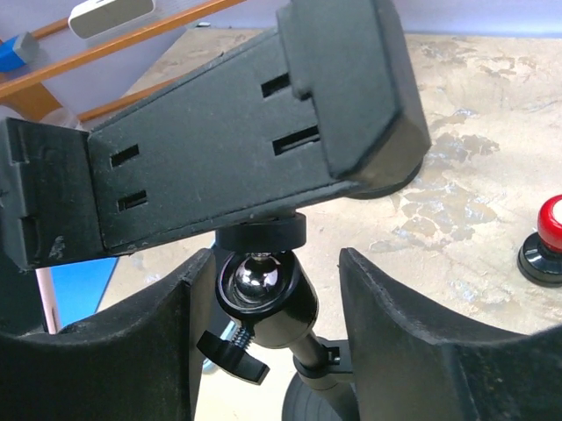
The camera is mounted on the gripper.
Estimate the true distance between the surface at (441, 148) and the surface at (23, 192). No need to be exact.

approximately 40 cm

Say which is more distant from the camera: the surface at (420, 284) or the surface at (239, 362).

the surface at (420, 284)

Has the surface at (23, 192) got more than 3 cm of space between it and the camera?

yep

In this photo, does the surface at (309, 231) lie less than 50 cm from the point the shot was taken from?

yep

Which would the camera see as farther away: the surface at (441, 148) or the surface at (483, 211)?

the surface at (441, 148)

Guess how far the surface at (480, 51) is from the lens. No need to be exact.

approximately 47 cm

